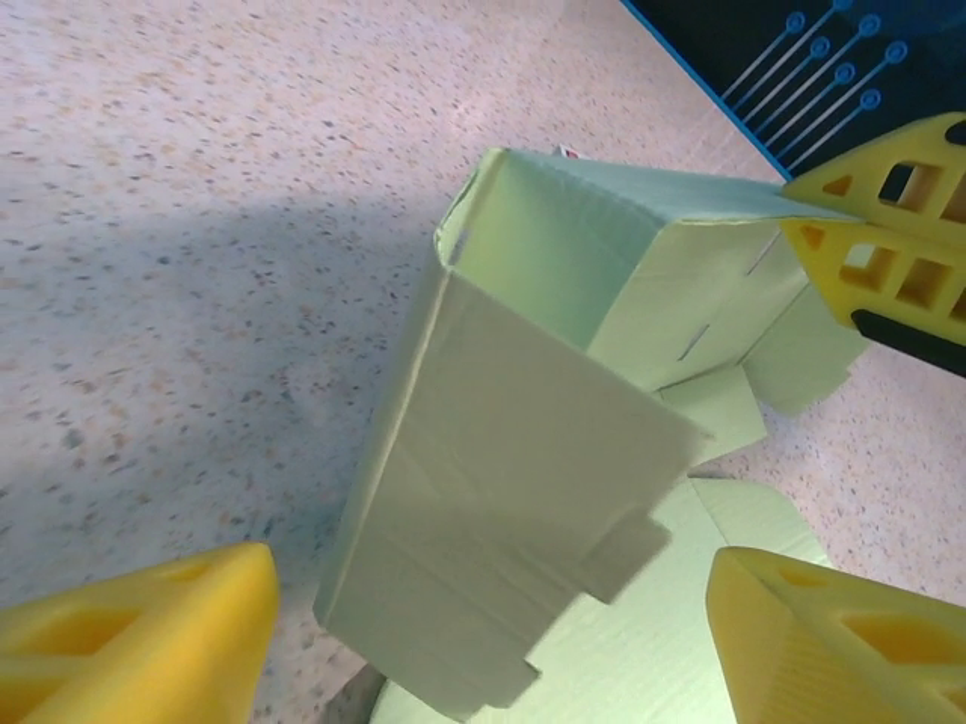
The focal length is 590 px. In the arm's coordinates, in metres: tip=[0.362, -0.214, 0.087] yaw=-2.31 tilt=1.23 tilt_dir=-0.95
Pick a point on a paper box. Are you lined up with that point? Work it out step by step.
Paper box: at (575, 309)
Going straight down, the gripper lands at: (490, 576)
Error right in the image ≈ 0.006 m
Error up in the image ≈ 0.045 m
Image right, in the arm's axes = (cos(yaw), sin(yaw)) = (cos(-2.31), sin(-2.31)) = (-0.674, -0.739)
Image up, in the arm's axes = (-sin(yaw), cos(yaw)) = (0.739, -0.674)
Move = error right × image right + error up × image up = 0.006 × (-0.674, -0.739) + 0.045 × (0.739, -0.674) = (0.029, -0.035) m
Goal = tip + move = (0.362, -0.214) + (0.029, -0.035) = (0.391, -0.249) m
Length of the move = √(0.029² + (-0.035)²) = 0.045 m
Lined up (within 0.02 m)? 0.045 ≥ 0.02, so no
